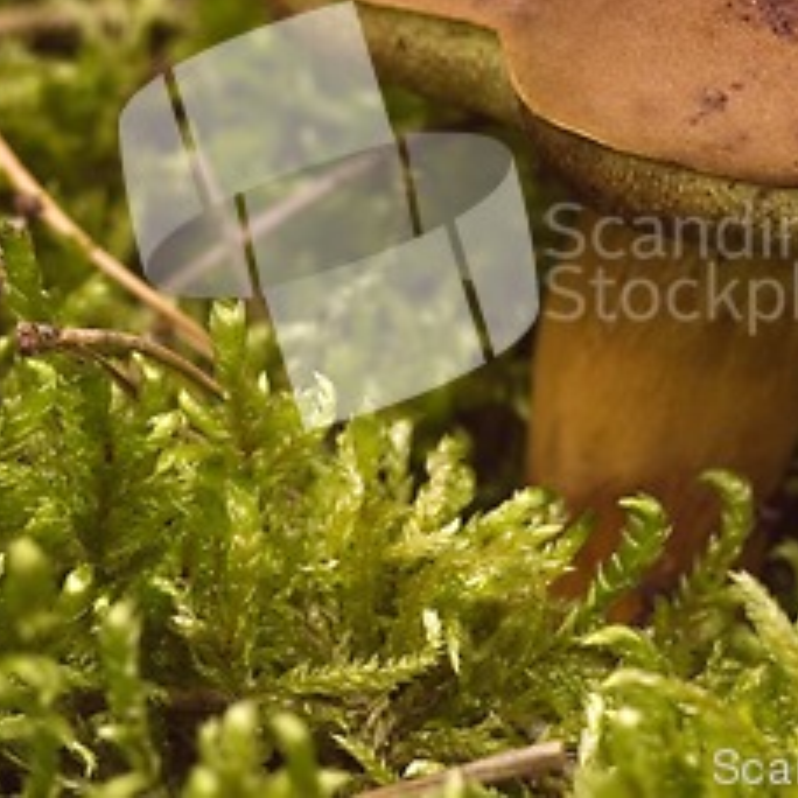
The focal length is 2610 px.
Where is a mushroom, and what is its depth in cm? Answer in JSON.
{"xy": [782, 57], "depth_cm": 17.0}
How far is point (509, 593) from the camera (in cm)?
18.7
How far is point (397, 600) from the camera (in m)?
0.19
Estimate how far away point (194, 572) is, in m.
0.18
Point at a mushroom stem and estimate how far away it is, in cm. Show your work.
Location: (677, 376)
Edges: (558, 586), (789, 250)
Span in the image = √((789 − 558)² + (586 − 250)²) = 408 px
Physical span ≈ 3.1 cm
Depth = focal length × physical span ÷ span in the image = 2610 × 3.1 ÷ 408 = 19.8 cm
